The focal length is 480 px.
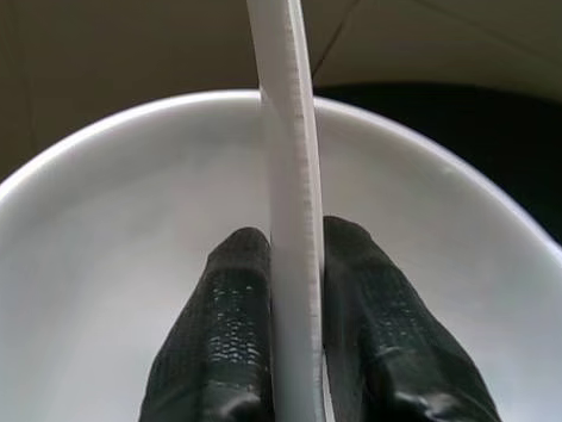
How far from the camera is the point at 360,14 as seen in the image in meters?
0.254

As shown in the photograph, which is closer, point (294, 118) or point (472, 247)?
point (294, 118)

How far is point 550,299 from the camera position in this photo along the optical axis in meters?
0.136

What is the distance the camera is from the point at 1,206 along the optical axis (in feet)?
0.348

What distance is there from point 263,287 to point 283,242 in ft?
0.035

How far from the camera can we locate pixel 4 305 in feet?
0.358

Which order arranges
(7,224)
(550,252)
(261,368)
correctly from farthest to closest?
(550,252)
(7,224)
(261,368)

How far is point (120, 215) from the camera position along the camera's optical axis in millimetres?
132

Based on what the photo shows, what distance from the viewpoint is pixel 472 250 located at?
0.469 feet

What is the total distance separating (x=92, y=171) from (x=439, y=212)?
100 mm

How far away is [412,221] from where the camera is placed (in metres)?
0.151

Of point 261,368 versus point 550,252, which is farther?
point 550,252

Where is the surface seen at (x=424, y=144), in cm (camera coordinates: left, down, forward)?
(-4.4, -2.0, 15.3)

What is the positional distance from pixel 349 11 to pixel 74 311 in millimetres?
204

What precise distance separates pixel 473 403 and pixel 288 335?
0.089 ft

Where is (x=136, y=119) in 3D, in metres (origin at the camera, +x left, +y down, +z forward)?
(0.039, -0.025, 0.129)

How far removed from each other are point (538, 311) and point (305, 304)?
0.092 m

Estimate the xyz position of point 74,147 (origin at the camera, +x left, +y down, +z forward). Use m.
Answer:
(0.054, -0.017, 0.122)

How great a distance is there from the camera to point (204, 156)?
142 mm

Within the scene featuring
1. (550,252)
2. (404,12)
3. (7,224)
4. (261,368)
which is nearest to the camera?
(261,368)

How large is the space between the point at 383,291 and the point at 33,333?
0.092m

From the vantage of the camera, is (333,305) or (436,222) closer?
(333,305)

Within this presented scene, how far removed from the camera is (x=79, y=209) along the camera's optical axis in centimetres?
12.3
